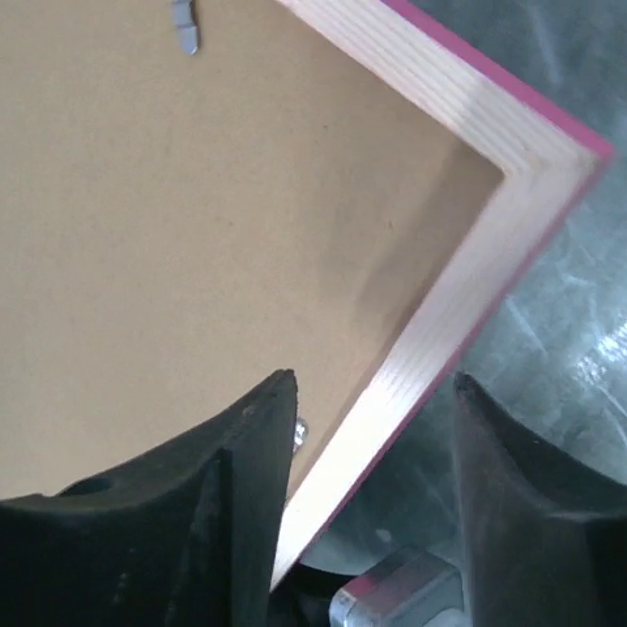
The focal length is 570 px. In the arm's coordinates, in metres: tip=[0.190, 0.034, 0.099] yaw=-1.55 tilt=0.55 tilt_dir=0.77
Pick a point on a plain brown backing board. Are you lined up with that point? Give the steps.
Plain brown backing board: pixel (170, 221)
Going straight down, the gripper lands at: (395, 354)
Error right in the image ≈ -0.096 m
Error up in the image ≈ 0.022 m
Image right, in the arm's axes = (cos(yaw), sin(yaw)) = (cos(-1.55), sin(-1.55)) = (0.021, -1.000)
Image up, in the arm's axes = (-sin(yaw), cos(yaw)) = (1.000, 0.021)
Move = error right × image right + error up × image up = -0.096 × (0.021, -1.000) + 0.022 × (1.000, 0.021) = (0.020, 0.096) m
Target = tip + move = (0.190, 0.034) + (0.020, 0.096) = (0.210, 0.130) m
Length of the move = √(0.020² + 0.096²) = 0.098 m
Lined up (within 0.02 m)? 0.098 ≥ 0.02, so no
